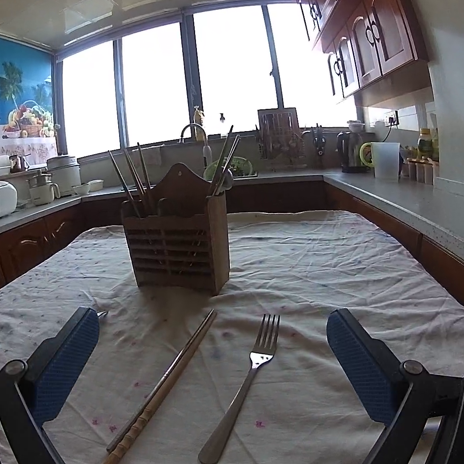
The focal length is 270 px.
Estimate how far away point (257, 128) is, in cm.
166.7
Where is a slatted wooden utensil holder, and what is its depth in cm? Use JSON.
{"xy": [179, 246], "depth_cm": 38.4}
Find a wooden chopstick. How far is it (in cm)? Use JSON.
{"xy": [199, 335], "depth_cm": 29.0}
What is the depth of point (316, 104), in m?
1.87
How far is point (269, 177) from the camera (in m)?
1.39
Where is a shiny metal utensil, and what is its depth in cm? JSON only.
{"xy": [266, 345], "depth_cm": 26.1}
